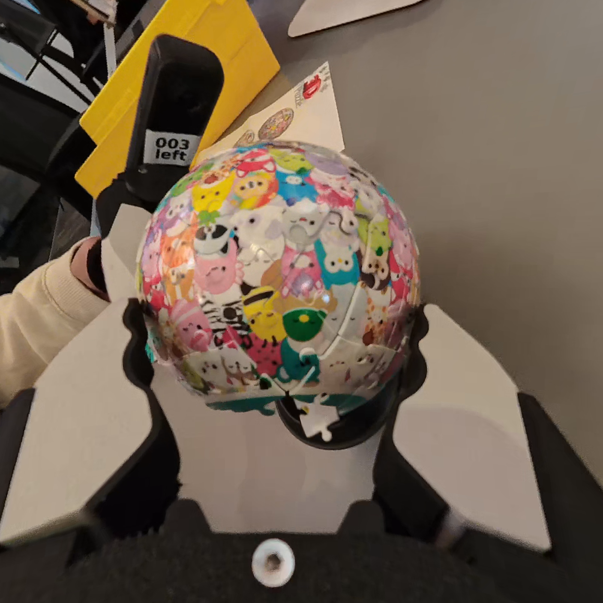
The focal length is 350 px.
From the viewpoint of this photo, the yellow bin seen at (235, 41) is 15.9 inches away.
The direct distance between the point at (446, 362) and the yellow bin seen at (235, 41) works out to 17.7 inches.
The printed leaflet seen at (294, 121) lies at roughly 15.0 inches from the camera.
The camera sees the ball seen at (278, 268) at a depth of 4.1 inches.
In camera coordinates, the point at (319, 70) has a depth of 15.6 inches.
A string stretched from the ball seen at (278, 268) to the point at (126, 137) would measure 16.2 inches.
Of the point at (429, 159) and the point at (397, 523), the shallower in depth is the point at (397, 523).
